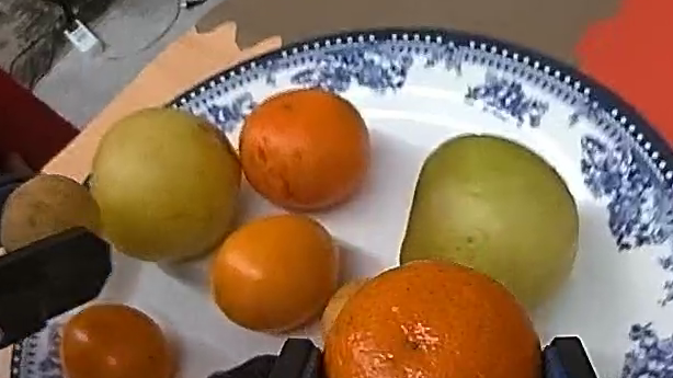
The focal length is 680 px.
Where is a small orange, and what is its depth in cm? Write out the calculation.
Location: (277, 268)
Endpoints: (210, 272), (338, 272)
Size in the image = 338 - 210 = 128 px
Actual size ≈ 3.5 cm
Depth = focal length × actual size / size in the image = 680 × 3.5 / 128 = 18.6 cm
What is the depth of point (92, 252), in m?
0.14
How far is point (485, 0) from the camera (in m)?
0.28
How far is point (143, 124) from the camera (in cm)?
18.8
